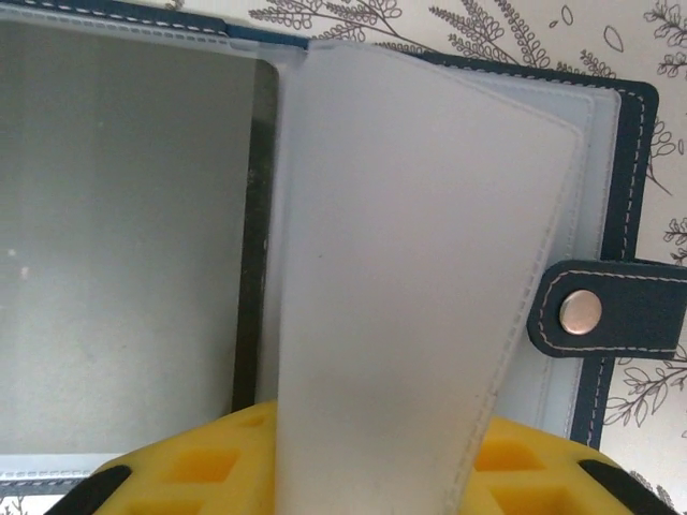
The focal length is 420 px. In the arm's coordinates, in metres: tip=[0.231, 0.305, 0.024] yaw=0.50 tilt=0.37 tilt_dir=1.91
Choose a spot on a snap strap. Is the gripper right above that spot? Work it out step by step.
Snap strap: pixel (605, 311)
Going straight down, the gripper lands at: (352, 416)
Gap right in the image ≈ 0.055 m
Gap up in the image ≈ 0.024 m
Image right, in the arm's axes = (cos(yaw), sin(yaw)) = (cos(0.50), sin(0.50)) = (0.878, 0.479)
Image up, in the arm's axes = (-sin(yaw), cos(yaw)) = (-0.479, 0.878)
Move = gap right * image right + gap up * image up = 0.055 * (0.878, 0.479) + 0.024 * (-0.479, 0.878) = (0.037, 0.047) m
Goal = tip + move = (0.231, 0.305) + (0.037, 0.047) = (0.268, 0.352) m
Distance to move = sqrt(0.037^2 + 0.047^2) = 0.060 m
Lined up (within 0.02 m)? 0.060 >= 0.02, so no
